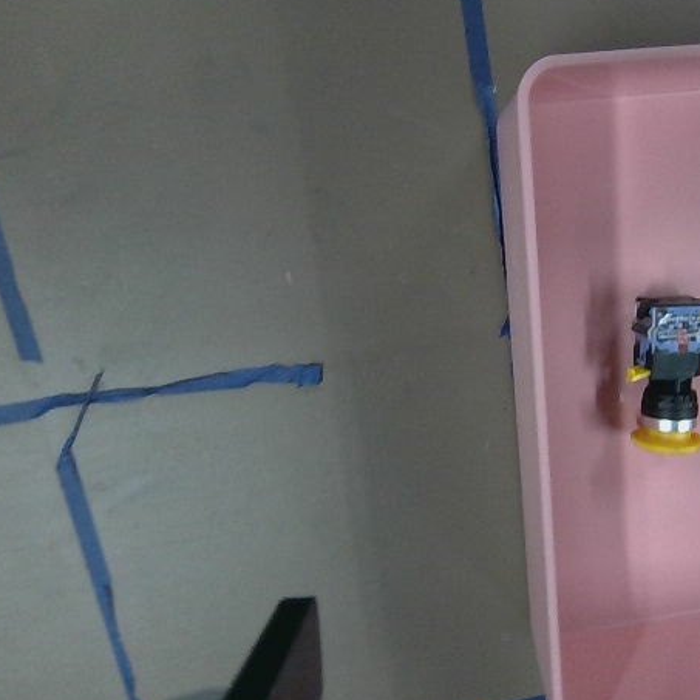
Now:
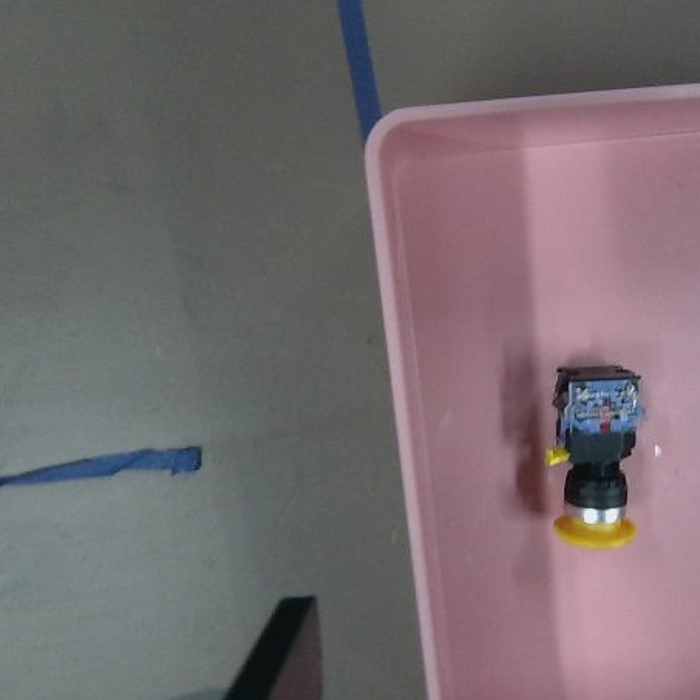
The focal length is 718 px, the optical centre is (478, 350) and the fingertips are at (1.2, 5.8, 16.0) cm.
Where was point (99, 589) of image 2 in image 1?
[229, 489]
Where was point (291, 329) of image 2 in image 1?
[404, 259]
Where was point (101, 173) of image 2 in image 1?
[242, 115]
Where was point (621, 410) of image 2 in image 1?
[697, 332]
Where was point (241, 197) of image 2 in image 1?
[364, 138]
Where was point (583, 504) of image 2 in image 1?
[660, 416]
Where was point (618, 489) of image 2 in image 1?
[691, 403]
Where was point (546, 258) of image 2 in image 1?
[631, 198]
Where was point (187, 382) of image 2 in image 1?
[313, 305]
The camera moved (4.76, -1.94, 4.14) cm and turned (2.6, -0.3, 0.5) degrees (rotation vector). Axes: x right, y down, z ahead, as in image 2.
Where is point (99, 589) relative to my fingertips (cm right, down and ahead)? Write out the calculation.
Match in image 1: (229, 489)
Lens distortion: small
Corrected for the turn = (229, 489) rotated by (-2.6, 0.3, -0.5) degrees = (232, 525)
Disparity in x = 232 - 99 = 133 px
Pixels from centre = 232 - 478 = -246 px
Depth = (focal length * move right - pixels from centre * move ahead) / disparity = (718 * 4.76 - (-246) * 4.14) / 133 = (3417.68 - (-1018.44)) / 133 = 4436.12 / 133 = 33.4 cm
Right of the camera = (x - centre x) * depth / focal length = (99 - 478) * 33.4 / 718 = -17.6 cm
Down from the camera = (y - centre y) * depth / focal length = (589 - 350) * 33.4 / 718 = 11.1 cm
Offset = (right, down, depth) - fingertips = (-17.6, 11.1, 33.4) - (1.2, 5.8, 16.0) = (-18.8, 5.3, 17.4) cm
Between the fingers? no
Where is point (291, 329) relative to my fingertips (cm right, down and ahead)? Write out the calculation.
Match in image 1: (404, 259)
Lens distortion: small
Corrected for the turn = (404, 259) rotated by (-2.6, 0.3, -0.5) degrees = (407, 293)
Disparity in x = 407 - 291 = 116 px
Pixels from centre = 407 - 478 = -71 px
Depth = (focal length * move right - pixels from centre * move ahead) / disparity = (718 * 4.76 - (-71) * 4.14) / 116 = (3417.68 - (-293.94)) / 116 = 3711.62 / 116 = 32.0 cm
Right of the camera = (x - centre x) * depth / focal length = (291 - 478) * 32.0 / 718 = -8.3 cm
Down from the camera = (y - centre y) * depth / focal length = (329 - 350) * 32.0 / 718 = -0.9 cm
Offset = (right, down, depth) - fingertips = (-8.3, -0.9, 32.0) - (1.2, 5.8, 16.0) = (-9.5, -6.7, 16.0) cm
Between the fingers? no
